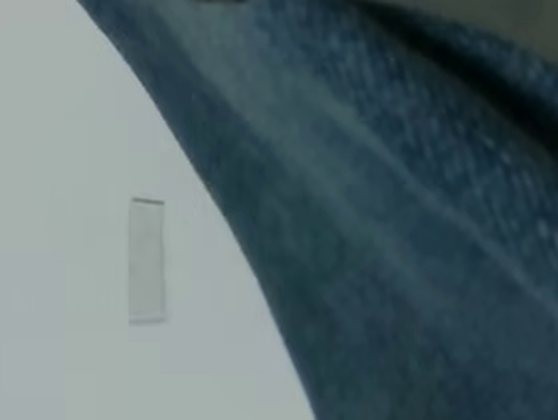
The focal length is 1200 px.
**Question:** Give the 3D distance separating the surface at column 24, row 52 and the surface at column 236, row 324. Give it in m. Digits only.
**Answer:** 0.087

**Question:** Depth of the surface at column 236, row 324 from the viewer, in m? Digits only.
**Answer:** 0.282

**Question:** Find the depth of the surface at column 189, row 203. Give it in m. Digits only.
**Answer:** 0.287

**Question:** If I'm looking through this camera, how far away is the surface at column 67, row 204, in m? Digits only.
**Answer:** 0.299

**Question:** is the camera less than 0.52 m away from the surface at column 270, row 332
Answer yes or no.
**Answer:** Yes.

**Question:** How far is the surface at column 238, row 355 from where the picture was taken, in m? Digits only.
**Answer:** 0.282

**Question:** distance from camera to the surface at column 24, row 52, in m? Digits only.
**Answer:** 0.303

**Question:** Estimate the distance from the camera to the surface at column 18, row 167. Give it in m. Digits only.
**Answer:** 0.304

